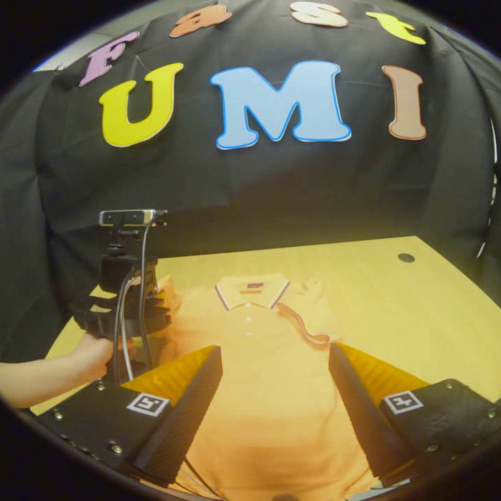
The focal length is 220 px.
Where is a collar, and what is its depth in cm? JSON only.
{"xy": [257, 289], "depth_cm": 50.1}
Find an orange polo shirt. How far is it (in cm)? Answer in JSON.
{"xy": [275, 325], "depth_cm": 40.2}
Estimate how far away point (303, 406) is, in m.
0.252
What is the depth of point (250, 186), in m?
0.564
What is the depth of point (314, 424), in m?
0.223
